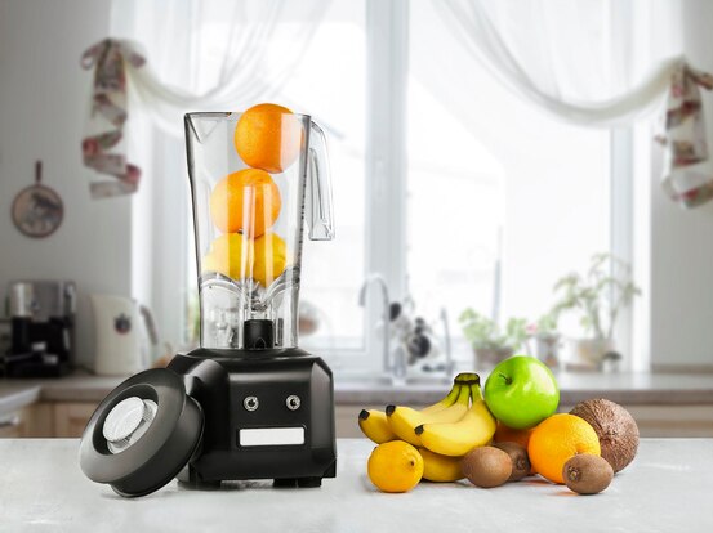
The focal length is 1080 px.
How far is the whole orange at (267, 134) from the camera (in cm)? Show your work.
Opposite edges: (270, 103), (270, 173)
Physical size ≈ 8.8 cm
Size in pixels = 173 - 103 = 70 px
Depth = focal length * physical size / size in pixels = 1080 * 8.8 / 70 = 135.8 cm
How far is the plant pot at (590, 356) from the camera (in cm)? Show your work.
Opposite edges: (569, 352), (615, 352)
Physical size ≈ 16.2 cm
Size in pixels = 615 - 569 = 46 px
Depth = focal length * physical size / size in pixels = 1080 * 16.2 / 46 = 380.3 cm
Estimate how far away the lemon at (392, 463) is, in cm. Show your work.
Opposite edges: (366, 466), (424, 466)
Physical size ≈ 6.9 cm
Size in pixels = 424 - 366 = 58 px
Depth = focal length * physical size / size in pixels = 1080 * 6.9 / 58 = 128.5 cm
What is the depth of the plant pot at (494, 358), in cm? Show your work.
Opposite edges: (474, 355), (513, 354)
Physical size ≈ 13.8 cm
Size in pixels = sqrt((513 - 474)^2 + (355 - 354)^2) = 39 px
Depth = focal length * physical size / size in pixels = 1080 * 13.8 / 39 = 382.2 cm
